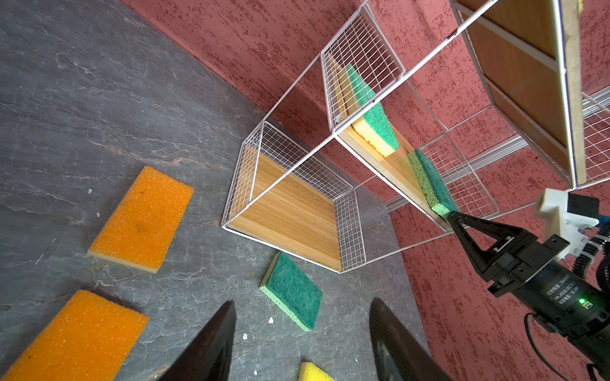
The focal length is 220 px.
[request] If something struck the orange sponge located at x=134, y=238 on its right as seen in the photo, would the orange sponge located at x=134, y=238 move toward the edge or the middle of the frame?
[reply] The edge.
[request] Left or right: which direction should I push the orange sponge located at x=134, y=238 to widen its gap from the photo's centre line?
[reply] Left.
